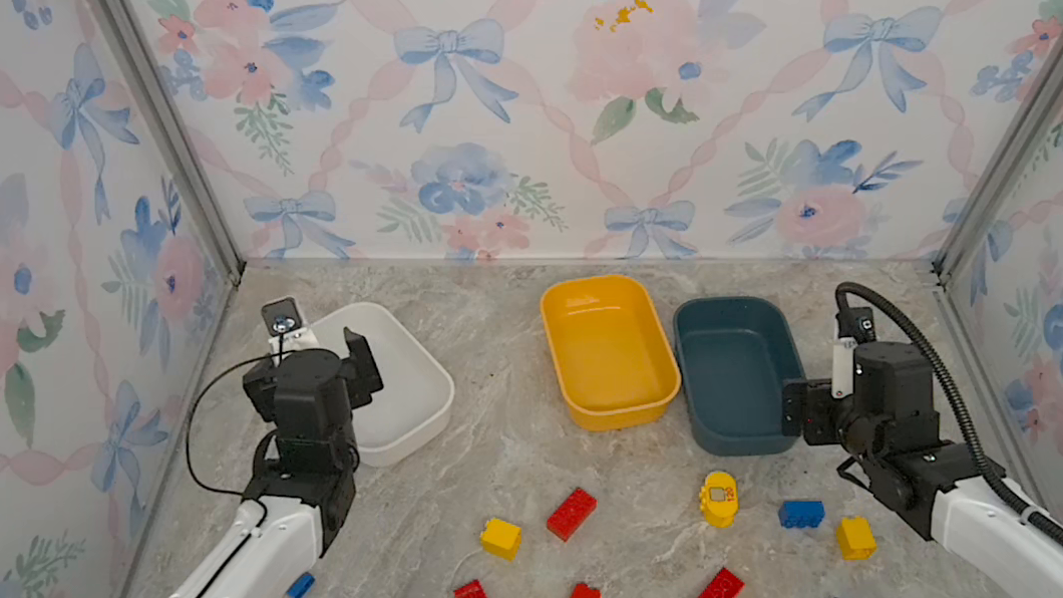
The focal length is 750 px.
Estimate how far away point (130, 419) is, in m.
0.98
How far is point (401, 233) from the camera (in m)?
1.22
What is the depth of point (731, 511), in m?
0.93
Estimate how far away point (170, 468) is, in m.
1.05
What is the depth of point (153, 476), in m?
1.05
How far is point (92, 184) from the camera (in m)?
0.91
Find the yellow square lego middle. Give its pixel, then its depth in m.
(499, 538), 0.909 m
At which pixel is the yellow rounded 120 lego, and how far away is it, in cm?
(720, 489), 94.5 cm
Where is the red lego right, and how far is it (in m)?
(724, 584), 0.880 m
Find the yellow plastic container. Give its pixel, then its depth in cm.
(609, 346), 116.7 cm
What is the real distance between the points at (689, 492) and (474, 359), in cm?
36.6
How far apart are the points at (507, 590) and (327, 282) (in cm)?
59.1
